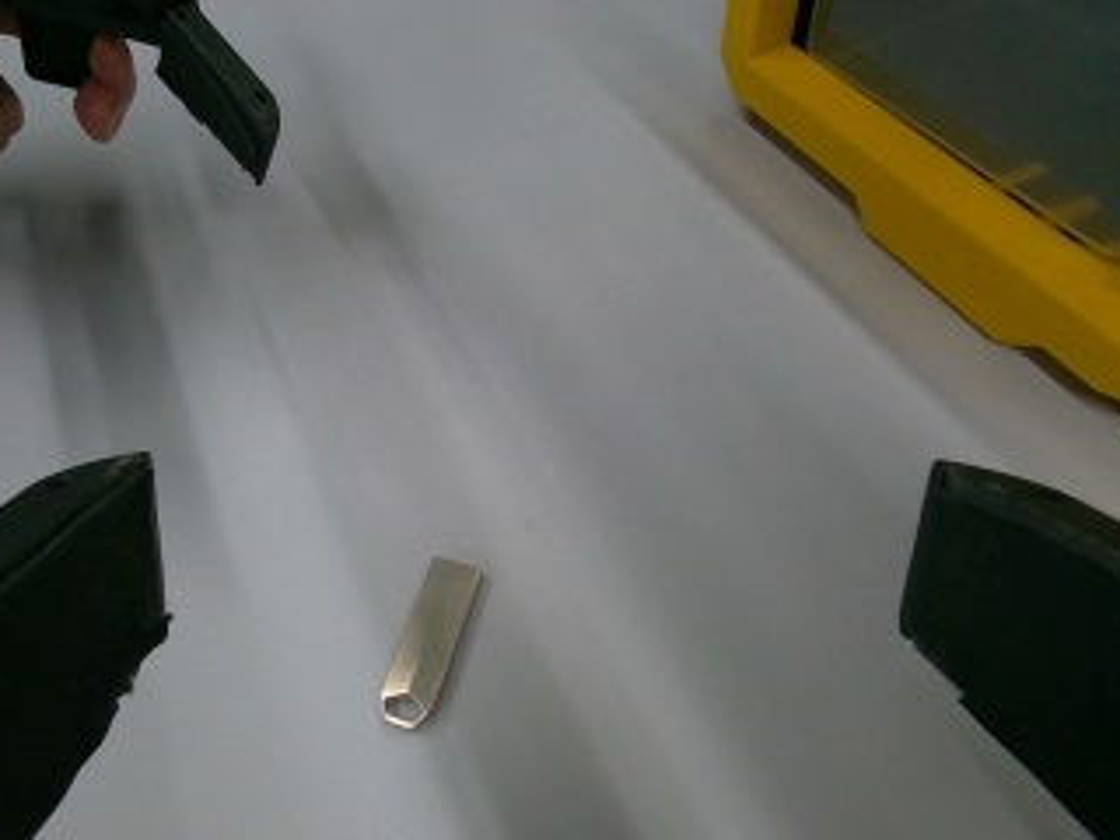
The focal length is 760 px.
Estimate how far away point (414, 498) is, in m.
0.197
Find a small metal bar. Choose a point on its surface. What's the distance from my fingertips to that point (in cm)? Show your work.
Where the fingertips would meet: pixel (514, 464), depth ≈ 11.2 cm
Small metal bar: pixel (453, 579), depth ≈ 17.9 cm
Ahead = object depth − fingertip depth = 17.9 − 11.2 = 6.7 cm
Right of the fingertips ≈ -0.9 cm
Down from the fingertips ≈ 3.1 cm
Distance = √(ahead² + right² + down²) = √(6.7² + (-0.9)² + 3.1²) = 7.4 cm
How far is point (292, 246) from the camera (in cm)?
26.0
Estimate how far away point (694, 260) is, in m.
0.230
